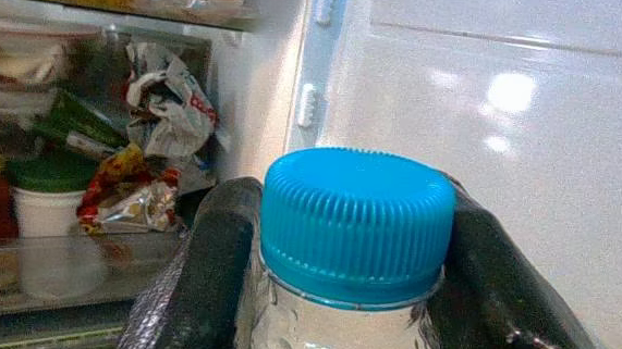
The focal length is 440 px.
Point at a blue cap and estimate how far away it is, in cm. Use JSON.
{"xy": [355, 229], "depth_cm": 6.1}
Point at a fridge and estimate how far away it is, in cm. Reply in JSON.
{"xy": [474, 45], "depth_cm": 21.0}
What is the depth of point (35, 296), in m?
0.524
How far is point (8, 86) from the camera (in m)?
0.567
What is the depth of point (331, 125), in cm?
33.4
